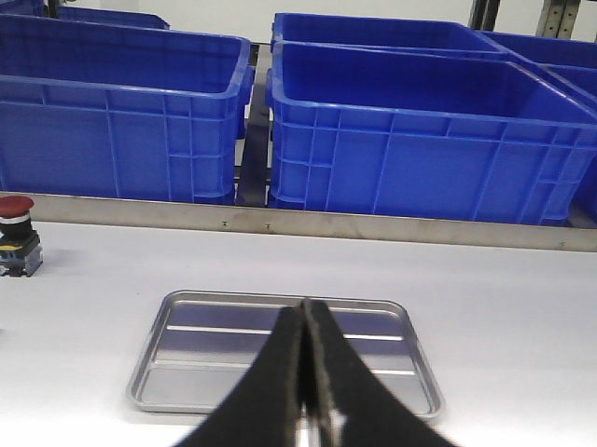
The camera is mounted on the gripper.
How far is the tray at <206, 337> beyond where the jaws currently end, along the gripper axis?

24.4cm.

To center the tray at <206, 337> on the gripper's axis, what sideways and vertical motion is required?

Left by 8.4cm, down by 17.5cm.

